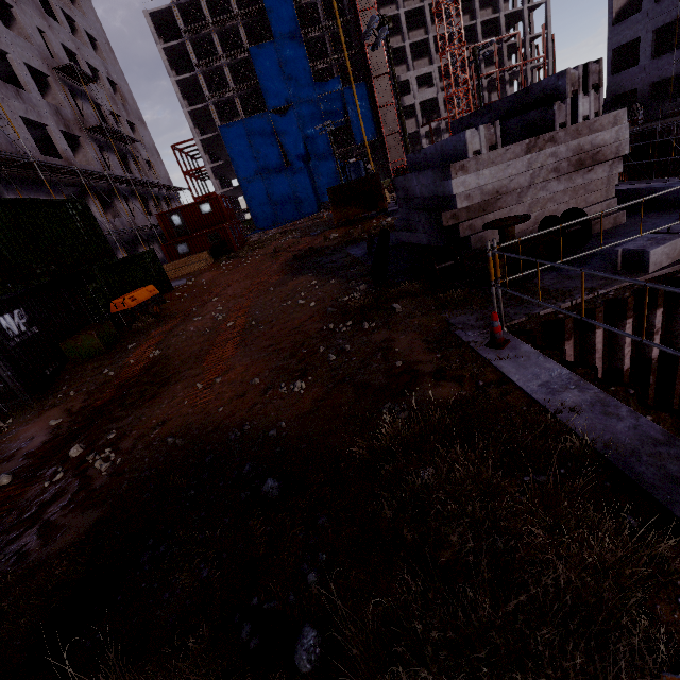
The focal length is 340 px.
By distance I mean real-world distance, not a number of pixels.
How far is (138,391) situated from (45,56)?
3320 cm

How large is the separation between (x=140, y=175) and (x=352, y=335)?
39181 mm

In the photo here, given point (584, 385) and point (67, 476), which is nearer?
point (584, 385)

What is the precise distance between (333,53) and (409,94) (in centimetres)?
1507

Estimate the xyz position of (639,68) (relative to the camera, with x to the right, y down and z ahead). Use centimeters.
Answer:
(2783, -2526, 3164)

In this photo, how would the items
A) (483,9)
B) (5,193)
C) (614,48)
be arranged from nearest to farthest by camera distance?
(5,193), (614,48), (483,9)

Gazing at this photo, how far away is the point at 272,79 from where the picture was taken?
5072cm

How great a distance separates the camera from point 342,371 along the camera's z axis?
5.50 m

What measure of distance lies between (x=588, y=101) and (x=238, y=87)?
58.0m

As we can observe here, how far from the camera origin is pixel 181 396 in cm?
627

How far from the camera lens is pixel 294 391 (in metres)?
5.36

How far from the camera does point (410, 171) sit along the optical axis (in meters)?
10.5

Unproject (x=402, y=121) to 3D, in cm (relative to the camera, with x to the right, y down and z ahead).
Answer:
(435, -1527, 2378)

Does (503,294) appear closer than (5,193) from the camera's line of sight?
Yes

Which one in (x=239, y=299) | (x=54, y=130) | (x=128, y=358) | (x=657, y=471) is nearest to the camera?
(x=657, y=471)

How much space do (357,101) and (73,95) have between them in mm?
39075

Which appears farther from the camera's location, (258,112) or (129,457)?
(258,112)

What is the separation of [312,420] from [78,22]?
49529mm

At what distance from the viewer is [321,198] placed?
57719mm

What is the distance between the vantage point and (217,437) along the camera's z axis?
4.88 m

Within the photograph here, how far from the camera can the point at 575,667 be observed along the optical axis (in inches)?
71.5

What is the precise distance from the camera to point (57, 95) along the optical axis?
25391mm

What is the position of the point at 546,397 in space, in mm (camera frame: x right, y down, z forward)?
(2218, 621, 3648)
